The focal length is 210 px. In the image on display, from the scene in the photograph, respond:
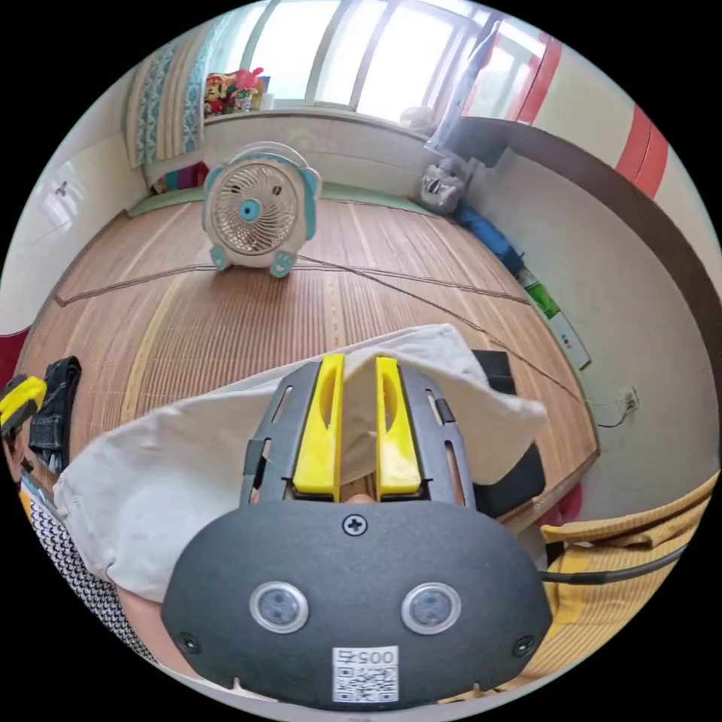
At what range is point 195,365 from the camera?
1.027 feet

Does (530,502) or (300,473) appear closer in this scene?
(300,473)

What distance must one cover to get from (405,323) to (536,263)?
3.359 ft

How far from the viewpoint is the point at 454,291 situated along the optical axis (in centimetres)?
60.3

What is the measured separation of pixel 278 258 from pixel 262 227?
8.3 centimetres

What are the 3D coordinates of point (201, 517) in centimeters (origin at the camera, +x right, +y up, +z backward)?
(-20.6, -19.6, -17.9)

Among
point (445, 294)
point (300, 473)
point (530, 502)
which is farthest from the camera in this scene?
point (445, 294)

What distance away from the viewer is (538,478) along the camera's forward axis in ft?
0.973

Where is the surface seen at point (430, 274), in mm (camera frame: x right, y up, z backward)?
(219, 291, -626)

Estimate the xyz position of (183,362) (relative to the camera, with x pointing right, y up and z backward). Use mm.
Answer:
(-334, 4, -308)

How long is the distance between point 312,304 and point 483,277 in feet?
2.268

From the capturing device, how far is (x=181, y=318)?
0.348m

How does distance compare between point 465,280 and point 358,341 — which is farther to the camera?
point 465,280

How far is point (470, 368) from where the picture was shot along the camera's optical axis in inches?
14.04

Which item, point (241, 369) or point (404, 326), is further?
point (404, 326)

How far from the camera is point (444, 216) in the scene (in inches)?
41.39

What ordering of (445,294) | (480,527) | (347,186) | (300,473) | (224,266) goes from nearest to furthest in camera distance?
(480,527), (300,473), (224,266), (445,294), (347,186)

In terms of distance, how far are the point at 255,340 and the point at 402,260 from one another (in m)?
0.514

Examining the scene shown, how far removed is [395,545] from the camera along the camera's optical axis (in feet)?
0.130

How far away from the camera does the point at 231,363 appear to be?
335mm

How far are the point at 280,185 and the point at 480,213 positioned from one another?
4.645ft

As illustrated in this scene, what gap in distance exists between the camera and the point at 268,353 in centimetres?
36.6

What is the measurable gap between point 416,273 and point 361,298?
0.791 feet
